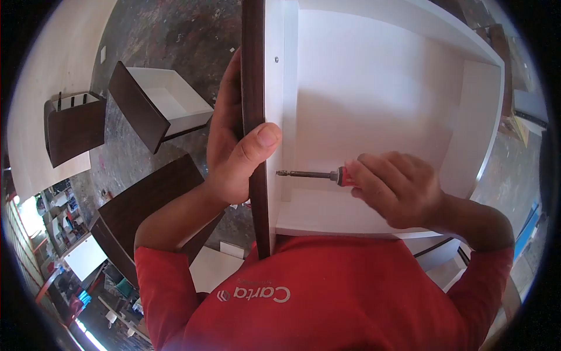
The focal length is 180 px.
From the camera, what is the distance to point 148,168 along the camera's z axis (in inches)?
40.82

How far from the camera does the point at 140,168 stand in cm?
105.5

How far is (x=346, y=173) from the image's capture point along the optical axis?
0.642ft

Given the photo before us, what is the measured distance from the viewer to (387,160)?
170 millimetres

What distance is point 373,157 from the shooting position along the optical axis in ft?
0.604

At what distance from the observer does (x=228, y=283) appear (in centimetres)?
19.9

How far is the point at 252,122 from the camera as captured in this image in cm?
13.5

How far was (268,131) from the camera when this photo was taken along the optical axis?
13.0 cm

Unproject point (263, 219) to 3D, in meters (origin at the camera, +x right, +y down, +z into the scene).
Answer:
(-0.017, 0.053, 0.193)

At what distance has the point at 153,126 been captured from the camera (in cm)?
45.3

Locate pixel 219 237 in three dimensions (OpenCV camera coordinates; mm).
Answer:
(-400, 447, 1100)
